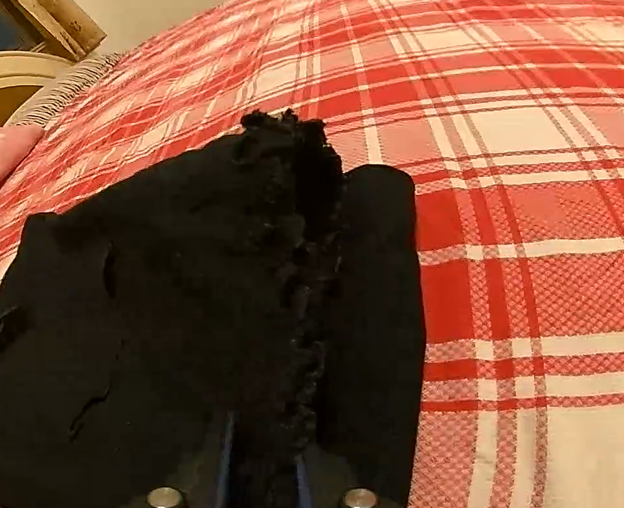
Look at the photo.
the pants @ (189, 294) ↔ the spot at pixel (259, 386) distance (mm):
56
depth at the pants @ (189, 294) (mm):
160
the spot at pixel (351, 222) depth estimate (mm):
169
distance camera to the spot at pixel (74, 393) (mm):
167
